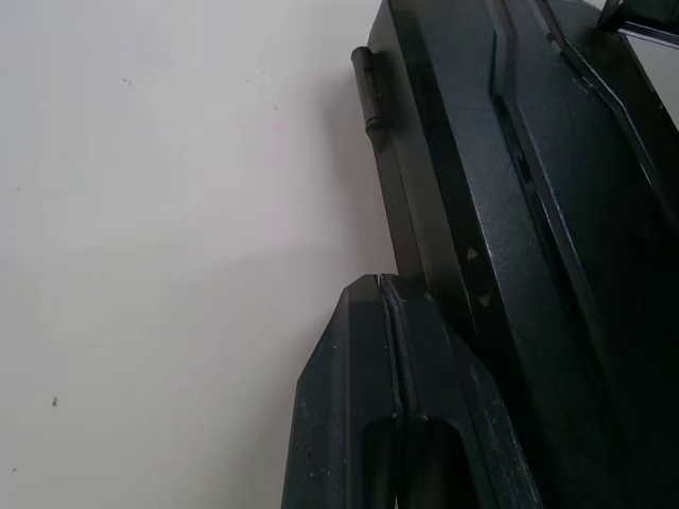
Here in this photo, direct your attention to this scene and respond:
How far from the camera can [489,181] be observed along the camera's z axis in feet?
0.277

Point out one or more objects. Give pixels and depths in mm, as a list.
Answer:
- small hinge knuckle (366, 91): 111 mm

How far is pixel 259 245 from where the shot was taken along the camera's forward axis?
106 mm

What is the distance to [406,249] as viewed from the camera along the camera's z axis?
9.9 cm

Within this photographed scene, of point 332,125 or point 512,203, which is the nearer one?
point 512,203

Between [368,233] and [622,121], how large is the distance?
6.8 cm

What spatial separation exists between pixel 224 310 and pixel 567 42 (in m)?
0.111

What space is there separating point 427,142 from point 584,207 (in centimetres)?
3.6

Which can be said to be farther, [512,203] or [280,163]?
[280,163]

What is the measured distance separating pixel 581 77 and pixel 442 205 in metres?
0.056

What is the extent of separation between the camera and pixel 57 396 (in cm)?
8.7

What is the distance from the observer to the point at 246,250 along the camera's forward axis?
0.105 m

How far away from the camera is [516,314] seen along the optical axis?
7.4 cm

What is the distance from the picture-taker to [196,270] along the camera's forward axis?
101 millimetres

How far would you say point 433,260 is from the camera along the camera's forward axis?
0.087 metres

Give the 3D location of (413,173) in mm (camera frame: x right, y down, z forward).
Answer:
(17, -19, 97)

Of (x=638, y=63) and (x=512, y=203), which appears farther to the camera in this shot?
(x=638, y=63)

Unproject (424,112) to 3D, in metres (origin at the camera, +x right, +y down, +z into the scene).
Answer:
(0.019, -0.032, 0.094)
